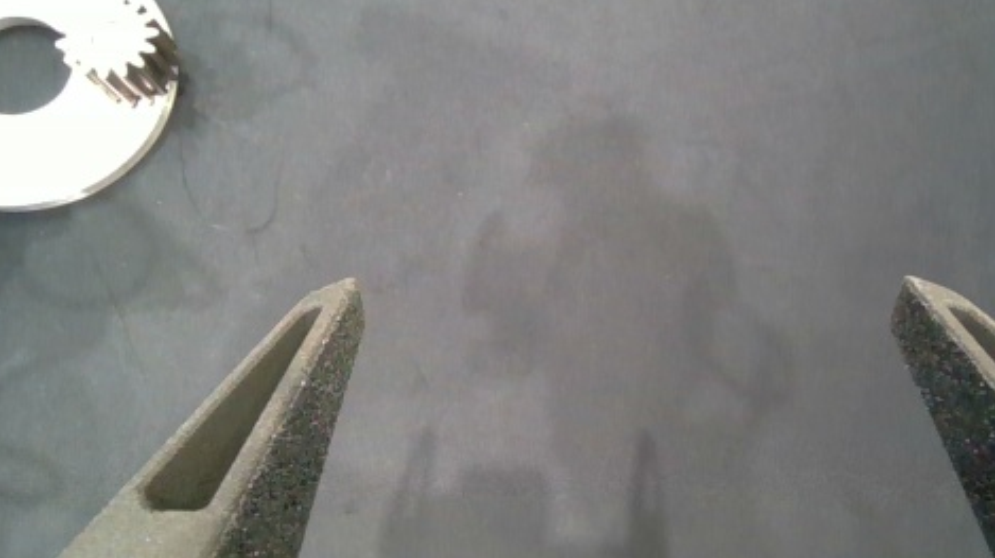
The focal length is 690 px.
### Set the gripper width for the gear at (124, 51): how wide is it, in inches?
Approx. 1.5 in.

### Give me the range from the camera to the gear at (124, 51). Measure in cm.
Approx. 30.1 cm.

